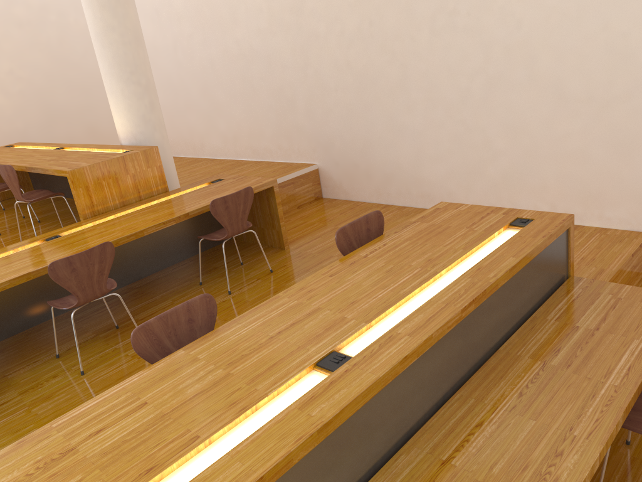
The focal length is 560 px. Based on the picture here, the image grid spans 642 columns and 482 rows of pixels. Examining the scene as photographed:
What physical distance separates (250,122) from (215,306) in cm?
441

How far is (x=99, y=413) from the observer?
176 cm

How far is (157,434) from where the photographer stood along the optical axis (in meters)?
1.62

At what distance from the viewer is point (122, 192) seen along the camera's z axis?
14.4 ft

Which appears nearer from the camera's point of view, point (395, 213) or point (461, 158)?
point (461, 158)

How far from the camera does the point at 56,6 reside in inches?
285

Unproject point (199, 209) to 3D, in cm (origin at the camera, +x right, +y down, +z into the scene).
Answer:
(-87, -22, 399)

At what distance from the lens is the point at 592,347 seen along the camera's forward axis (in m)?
2.22

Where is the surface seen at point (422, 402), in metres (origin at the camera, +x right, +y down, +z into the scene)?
(0.35, 0.57, 1.95)

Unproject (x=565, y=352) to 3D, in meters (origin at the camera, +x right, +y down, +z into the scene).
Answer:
(0.98, 0.44, 2.22)

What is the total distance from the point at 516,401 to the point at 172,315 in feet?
4.39

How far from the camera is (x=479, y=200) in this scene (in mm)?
4713

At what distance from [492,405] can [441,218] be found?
1.23 m

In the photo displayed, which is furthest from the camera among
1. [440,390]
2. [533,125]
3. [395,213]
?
[395,213]

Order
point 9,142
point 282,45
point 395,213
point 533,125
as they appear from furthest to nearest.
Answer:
point 9,142
point 282,45
point 395,213
point 533,125

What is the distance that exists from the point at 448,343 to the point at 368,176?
3.58 meters

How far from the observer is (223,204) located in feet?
12.6

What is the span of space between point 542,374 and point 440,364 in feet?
1.40

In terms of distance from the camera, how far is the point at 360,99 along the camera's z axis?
520 centimetres

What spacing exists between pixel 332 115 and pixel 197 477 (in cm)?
451

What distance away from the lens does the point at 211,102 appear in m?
6.78

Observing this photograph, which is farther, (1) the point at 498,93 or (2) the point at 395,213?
(2) the point at 395,213

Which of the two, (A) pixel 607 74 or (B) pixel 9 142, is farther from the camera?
(B) pixel 9 142
